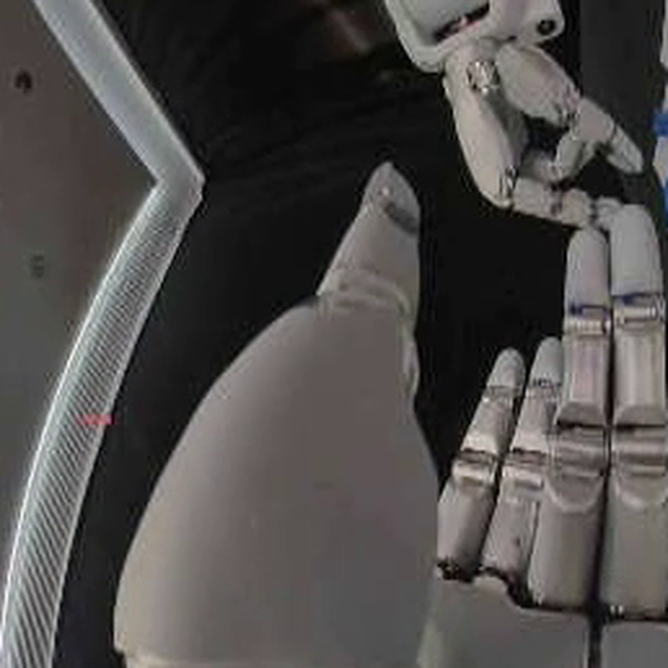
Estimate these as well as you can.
Question: Need to know if the surface at (270, 148) is further from the camera than the surface at (335, 185). Yes or no?
Answer: Yes

Question: What's the distance from my viewpoint to the surface at (138, 423)?
Answer: Around 1.18 metres.

Question: Find the distance between the surface at (260, 151) and the camera.
Answer: Roughly 1.73 metres.

Question: Give me the range from the camera to the surface at (431, 128).
Answer: It's 1.21 metres away.

Question: From this vantage point, how far off is the surface at (418, 133)?
Answer: I'd say 1.23 metres.

Question: Estimate the camera's range to the surface at (394, 53).
Answer: Maybe 1.25 metres.

Question: What's the as-the-crow-flies distance from the surface at (270, 148) to the surface at (138, 423)?
Answer: Around 1.16 metres, point to point.

Question: The surface at (394, 53) and the surface at (418, 133): distance?
Answer: Roughly 0.31 metres in a straight line.

